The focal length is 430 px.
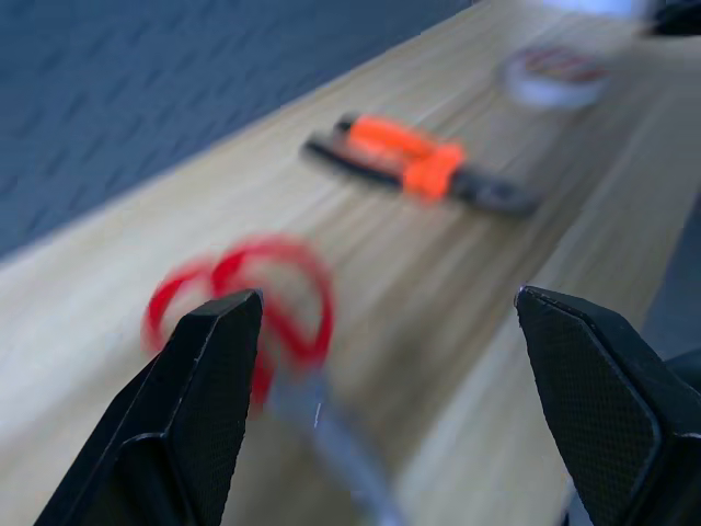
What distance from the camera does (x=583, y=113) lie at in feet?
1.144

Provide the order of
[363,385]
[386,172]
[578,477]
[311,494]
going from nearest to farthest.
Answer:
[578,477] < [311,494] < [363,385] < [386,172]

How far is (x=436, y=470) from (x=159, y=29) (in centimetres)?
27.8

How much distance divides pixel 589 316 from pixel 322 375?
129mm

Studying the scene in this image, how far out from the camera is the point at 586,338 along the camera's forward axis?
2.95 inches

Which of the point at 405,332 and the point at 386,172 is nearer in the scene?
the point at 405,332

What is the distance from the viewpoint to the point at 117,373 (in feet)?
0.629

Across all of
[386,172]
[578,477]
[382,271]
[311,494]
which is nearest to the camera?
[578,477]

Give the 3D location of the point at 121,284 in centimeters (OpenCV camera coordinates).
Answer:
(-12.2, 1.0, 22.9)

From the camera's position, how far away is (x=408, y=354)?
195mm

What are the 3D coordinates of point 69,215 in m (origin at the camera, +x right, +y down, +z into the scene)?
(-0.174, -0.032, 0.267)

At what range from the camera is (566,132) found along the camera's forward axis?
32.8cm

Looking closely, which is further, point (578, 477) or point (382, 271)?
point (382, 271)

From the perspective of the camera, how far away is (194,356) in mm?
71

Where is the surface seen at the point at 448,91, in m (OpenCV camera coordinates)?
(0.088, -0.154, 0.377)

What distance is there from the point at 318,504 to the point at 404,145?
22.4 cm

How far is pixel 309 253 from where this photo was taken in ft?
0.795

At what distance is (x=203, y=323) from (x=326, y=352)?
122 mm

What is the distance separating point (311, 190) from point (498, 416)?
178 mm

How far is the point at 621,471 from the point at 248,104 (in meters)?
0.332

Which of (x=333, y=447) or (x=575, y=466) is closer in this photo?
(x=575, y=466)

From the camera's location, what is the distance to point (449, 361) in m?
0.192

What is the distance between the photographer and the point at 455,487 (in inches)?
6.14
